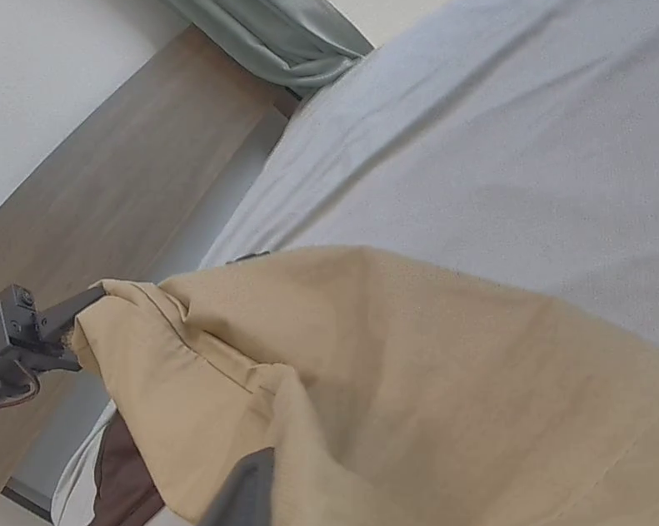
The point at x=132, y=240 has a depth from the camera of 40.8 in.
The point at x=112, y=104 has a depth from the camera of 41.9 in.
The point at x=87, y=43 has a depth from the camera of 43.0 in.
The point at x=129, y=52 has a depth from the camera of 46.0 in.
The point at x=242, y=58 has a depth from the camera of 50.3 in.
